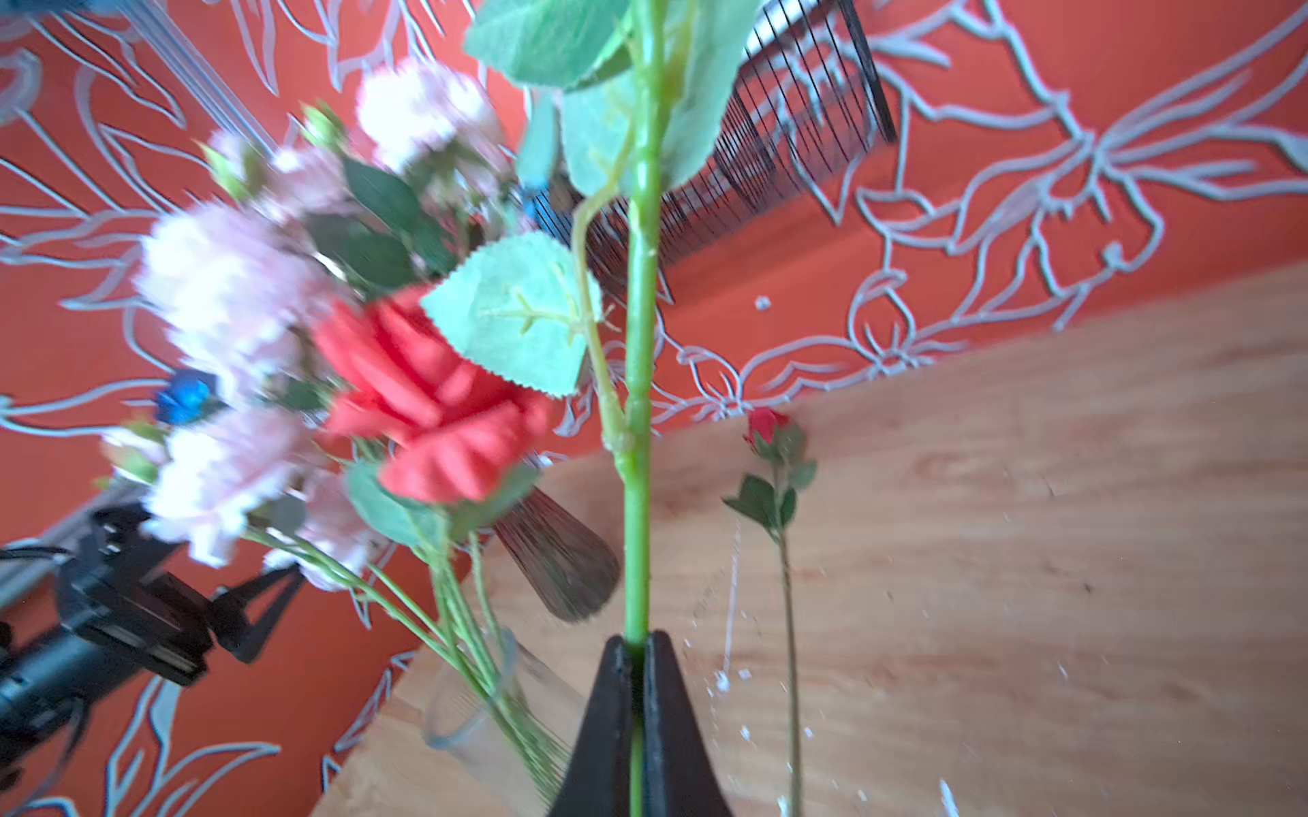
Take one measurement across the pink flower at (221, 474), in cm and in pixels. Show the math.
Physical size ≈ 5.3 cm
Edge pixels: (174, 432), (258, 506)
Apparent size = √((258 − 174)² + (506 − 432)²) = 112 px
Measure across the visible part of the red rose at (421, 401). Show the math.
Physical size ≈ 7.9 cm
Edge pixels: (329, 317), (502, 475)
Apparent size = √((502 − 329)² + (475 − 317)²) = 234 px
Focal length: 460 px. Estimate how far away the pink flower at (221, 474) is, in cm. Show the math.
Depth = focal length × physical size / apparent size = 460 × 5.3 / 112 = 21.8 cm
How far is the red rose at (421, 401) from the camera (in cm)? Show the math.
Depth = focal length × physical size / apparent size = 460 × 7.9 / 234 = 15.5 cm
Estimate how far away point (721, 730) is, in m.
0.371
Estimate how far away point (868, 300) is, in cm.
55.2
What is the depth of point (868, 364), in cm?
59.8
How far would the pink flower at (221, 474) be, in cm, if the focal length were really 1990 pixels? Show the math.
Depth = focal length × physical size / apparent size = 1990 × 5.3 / 112 = 94.2 cm
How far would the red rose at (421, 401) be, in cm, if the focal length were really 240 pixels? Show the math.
Depth = focal length × physical size / apparent size = 240 × 7.9 / 234 = 8.1 cm
